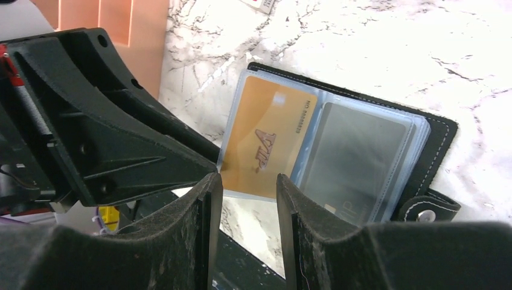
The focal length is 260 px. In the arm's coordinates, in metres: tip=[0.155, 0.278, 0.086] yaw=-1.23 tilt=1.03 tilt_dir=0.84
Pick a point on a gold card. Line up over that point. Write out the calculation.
Gold card: at (276, 107)
Where the gripper would land: (300, 170)
Gap right in the image ~ -0.005 m
Gap up in the image ~ 0.044 m
Image right, in the arm's axes = (cos(yaw), sin(yaw)) = (cos(-1.23), sin(-1.23)) = (0.334, -0.942)
Image up, in the arm's axes = (-sin(yaw), cos(yaw)) = (0.942, 0.334)
Move = gap right * image right + gap up * image up = -0.005 * (0.334, -0.942) + 0.044 * (0.942, 0.334) = (0.040, 0.019) m
New position = tip + move = (0.155, 0.278) + (0.040, 0.019) = (0.195, 0.297) m
Length of the move = sqrt(0.040**2 + 0.019**2) = 0.044 m
Lined up to begin with (within 0.02 m)? 0.044 >= 0.02, so no
